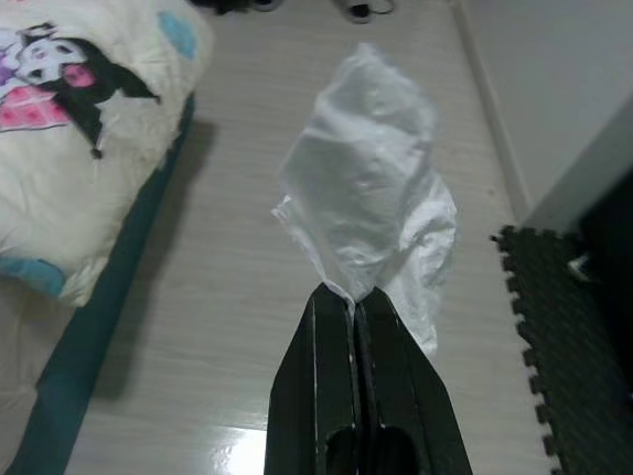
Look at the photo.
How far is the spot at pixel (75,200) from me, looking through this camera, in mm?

517

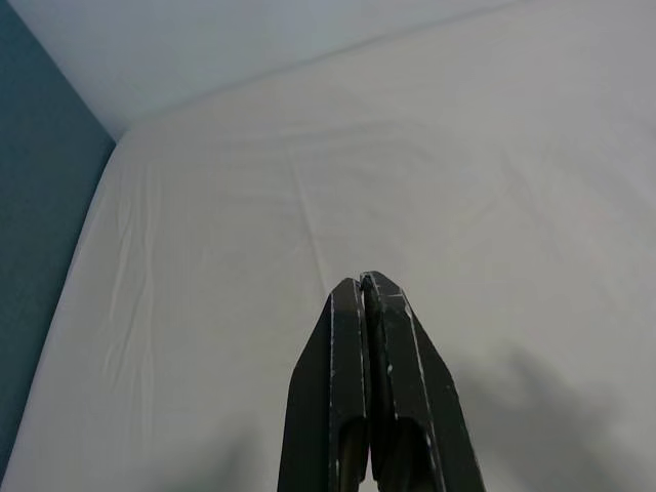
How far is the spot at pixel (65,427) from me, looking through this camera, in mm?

456

